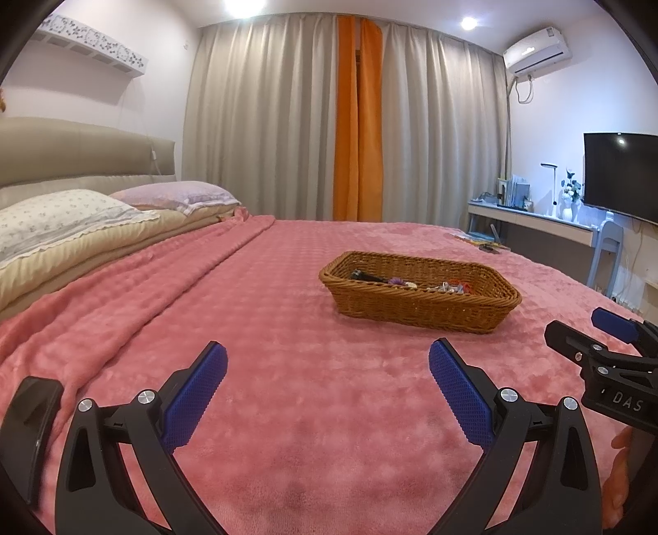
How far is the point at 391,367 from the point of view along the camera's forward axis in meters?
0.248

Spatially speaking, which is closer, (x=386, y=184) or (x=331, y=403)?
(x=331, y=403)

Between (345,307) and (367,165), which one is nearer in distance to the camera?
(345,307)

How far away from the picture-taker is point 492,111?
5.892ft

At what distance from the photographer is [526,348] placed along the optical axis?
9.95 inches

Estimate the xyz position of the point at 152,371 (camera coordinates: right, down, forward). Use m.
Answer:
(-0.186, 0.105, 0.204)

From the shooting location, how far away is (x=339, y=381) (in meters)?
0.228

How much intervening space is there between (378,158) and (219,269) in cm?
183.7

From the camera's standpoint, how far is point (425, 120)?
183.5cm

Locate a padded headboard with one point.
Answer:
[82,157]

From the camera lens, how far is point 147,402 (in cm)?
5.7

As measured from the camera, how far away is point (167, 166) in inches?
53.26

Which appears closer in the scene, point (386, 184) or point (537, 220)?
point (537, 220)

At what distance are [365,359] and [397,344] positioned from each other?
0.169 feet

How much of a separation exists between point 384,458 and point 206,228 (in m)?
0.948

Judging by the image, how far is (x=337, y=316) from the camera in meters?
0.360

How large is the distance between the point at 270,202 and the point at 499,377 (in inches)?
80.87

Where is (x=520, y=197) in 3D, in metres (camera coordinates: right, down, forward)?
(1.748, -0.686, 1.749)
